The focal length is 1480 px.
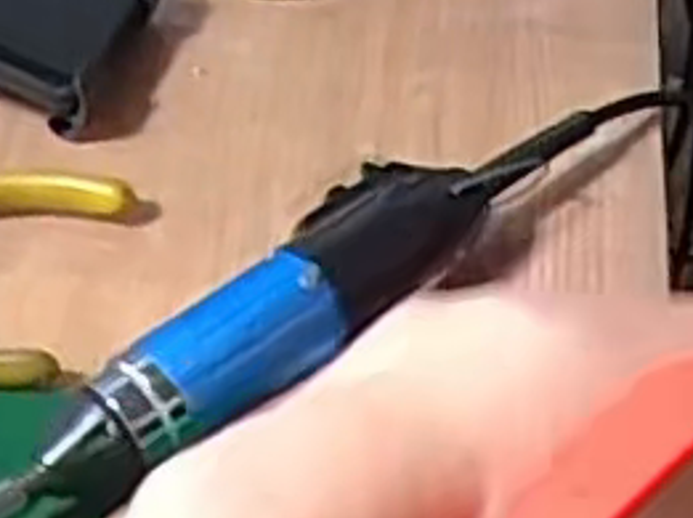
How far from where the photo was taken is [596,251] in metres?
0.423

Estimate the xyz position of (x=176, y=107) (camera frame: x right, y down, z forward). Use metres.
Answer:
(-0.053, -0.047, 0.466)

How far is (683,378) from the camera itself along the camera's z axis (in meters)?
0.141

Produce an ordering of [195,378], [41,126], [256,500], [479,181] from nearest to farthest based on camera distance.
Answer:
[256,500] < [195,378] < [479,181] < [41,126]

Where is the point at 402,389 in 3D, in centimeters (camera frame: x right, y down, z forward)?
(0.5, 1.2, 14.1)

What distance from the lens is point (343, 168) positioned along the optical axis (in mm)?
451

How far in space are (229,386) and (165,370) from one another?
1.6 centimetres

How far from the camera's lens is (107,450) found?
34.2 centimetres

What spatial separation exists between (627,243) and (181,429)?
148mm

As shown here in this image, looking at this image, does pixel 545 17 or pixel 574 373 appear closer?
pixel 574 373

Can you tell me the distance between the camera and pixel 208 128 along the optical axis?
0.459m

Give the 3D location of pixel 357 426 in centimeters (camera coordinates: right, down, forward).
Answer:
(0.1, 1.5, 13.6)

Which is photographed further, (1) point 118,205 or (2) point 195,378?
(1) point 118,205

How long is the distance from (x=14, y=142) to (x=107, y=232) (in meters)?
0.054

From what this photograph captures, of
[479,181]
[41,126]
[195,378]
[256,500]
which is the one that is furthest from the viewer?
[41,126]

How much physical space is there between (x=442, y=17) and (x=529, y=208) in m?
0.094

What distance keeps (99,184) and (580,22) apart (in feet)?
0.563

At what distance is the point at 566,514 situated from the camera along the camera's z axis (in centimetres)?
13.7

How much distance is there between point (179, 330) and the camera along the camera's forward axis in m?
0.360

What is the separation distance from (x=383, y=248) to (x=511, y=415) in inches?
9.48

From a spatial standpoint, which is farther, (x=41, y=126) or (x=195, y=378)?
(x=41, y=126)

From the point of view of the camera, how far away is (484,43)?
19.10 inches

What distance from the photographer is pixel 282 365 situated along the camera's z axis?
359mm
